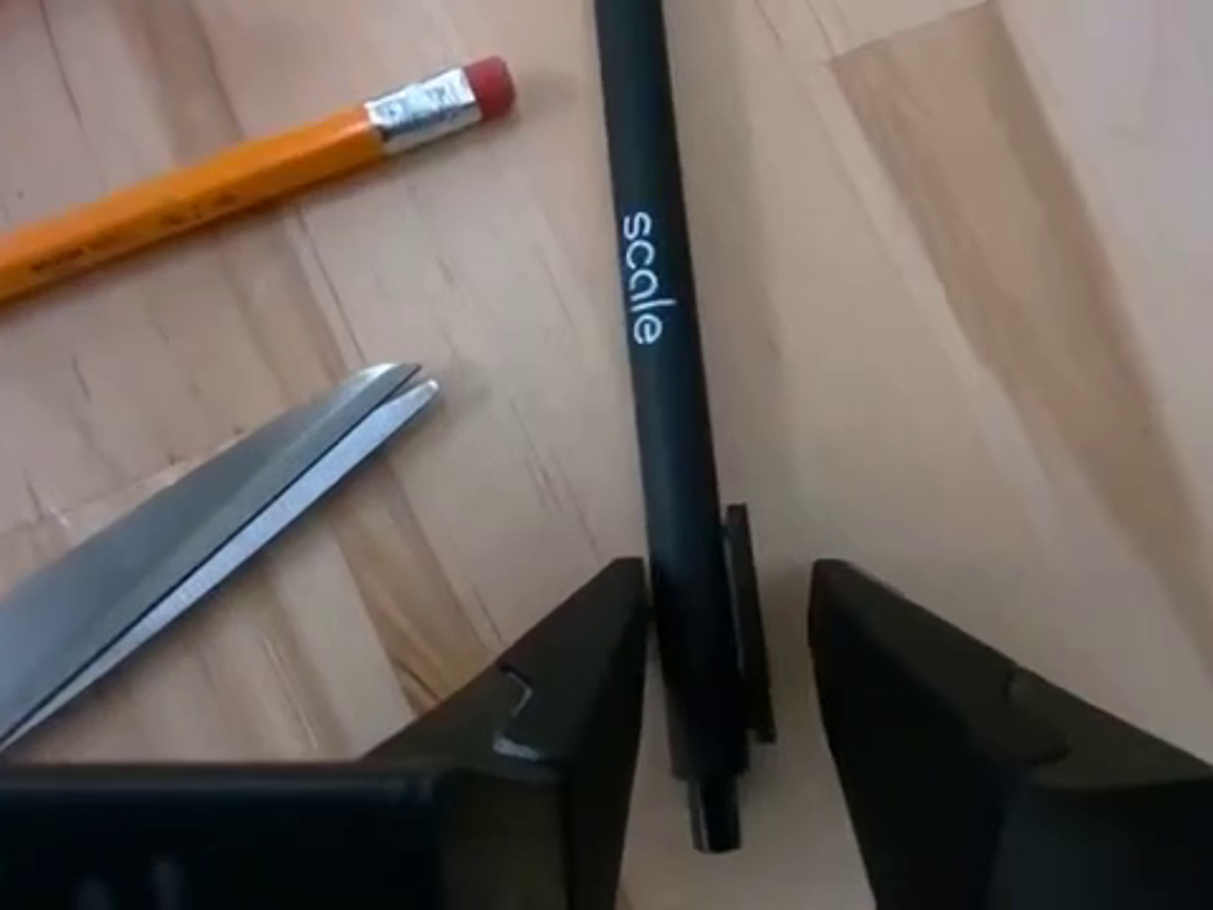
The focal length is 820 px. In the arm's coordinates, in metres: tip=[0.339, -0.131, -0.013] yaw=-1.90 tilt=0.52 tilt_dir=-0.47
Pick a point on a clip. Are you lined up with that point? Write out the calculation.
Clip: at (746, 628)
Spot straight below the gripper: (743, 604)
Offset right in the picture ≈ 0.000 m
Offset up in the picture ≈ -0.003 m
Picture right, in the arm's axes = (cos(yaw), sin(yaw)) = (cos(-1.90), sin(-1.90)) = (-0.323, -0.946)
Picture up, in the arm's axes = (-sin(yaw), cos(yaw)) = (0.946, -0.323)
Move = offset right * picture right + offset up * picture up = 0.000 * (-0.323, -0.946) + (-0.003) * (0.946, -0.323) = (-0.003, 0.001) m
New position = tip + move = (0.339, -0.131) + (-0.003, 0.001) = (0.336, -0.130) m
Length of the move = sqrt((-0.003)^2 + 0.001^2) = 0.003 m
Lined up (within 0.02 m)? 0.003 < 0.02, so yes
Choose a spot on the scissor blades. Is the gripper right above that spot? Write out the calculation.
Scissor blades: at (155, 557)
Spot straight below the gripper: (743, 604)
Offset right in the picture ≈ -0.073 m
Offset up in the picture ≈ 0.006 m
Picture right, in the arm's axes = (cos(yaw), sin(yaw)) = (cos(-1.90), sin(-1.90)) = (-0.323, -0.946)
Picture up, in the arm's axes = (-sin(yaw), cos(yaw)) = (0.946, -0.323)
Move = offset right * picture right + offset up * picture up = -0.073 * (-0.323, -0.946) + 0.006 * (0.946, -0.323) = (0.029, 0.067) m
New position = tip + move = (0.339, -0.131) + (0.029, 0.067) = (0.368, -0.064) m
Length of the move = sqrt(0.029^2 + 0.067^2) = 0.073 m
Lined up (within 0.02 m)? 0.073 >= 0.02, so no
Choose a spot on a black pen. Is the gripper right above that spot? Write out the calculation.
Black pen: at (660, 380)
Spot straight below the gripper: (743, 604)
Offset right in the picture ≈ -0.012 m
Offset up in the picture ≈ 0.028 m
Picture right, in the arm's axes = (cos(yaw), sin(yaw)) = (cos(-1.90), sin(-1.90)) = (-0.323, -0.946)
Picture up, in the arm's axes = (-sin(yaw), cos(yaw)) = (0.946, -0.323)
Move = offset right * picture right + offset up * picture up = -0.012 * (-0.323, -0.946) + 0.028 * (0.946, -0.323) = (0.030, 0.002) m
New position = tip + move = (0.339, -0.131) + (0.030, 0.002) = (0.369, -0.129) m
Length of the move = sqrt(0.030^2 + 0.002^2) = 0.030 m
Lined up (within 0.02 m)? 0.030 >= 0.02, so no
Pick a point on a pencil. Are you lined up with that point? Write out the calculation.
Pencil: at (185, 188)
Spot straight below the gripper: (743, 604)
Offset right in the picture ≈ -0.072 m
Offset up in the picture ≈ 0.052 m
Picture right, in the arm's axes = (cos(yaw), sin(yaw)) = (cos(-1.90), sin(-1.90)) = (-0.323, -0.946)
Picture up, in the arm's axes = (-sin(yaw), cos(yaw)) = (0.946, -0.323)
Move = offset right * picture right + offset up * picture up = -0.072 * (-0.323, -0.946) + 0.052 * (0.946, -0.323) = (0.072, 0.051) m
New position = tip + move = (0.339, -0.131) + (0.072, 0.051) = (0.411, -0.080) m
Length of the move = sqrt(0.072^2 + 0.051^2) = 0.088 m
Lined up (within 0.02 m)? 0.088 >= 0.02, so no
